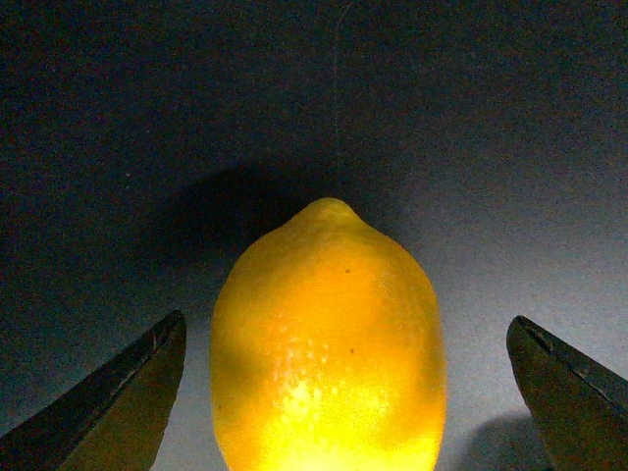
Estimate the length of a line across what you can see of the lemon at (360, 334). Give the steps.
Actual size ~ 5.6 cm
Opposite edges: (211, 334), (442, 334)
Size in the image = 442 - 211 = 231 px
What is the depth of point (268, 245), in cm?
9.6
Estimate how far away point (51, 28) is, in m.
0.140
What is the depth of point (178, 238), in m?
0.143
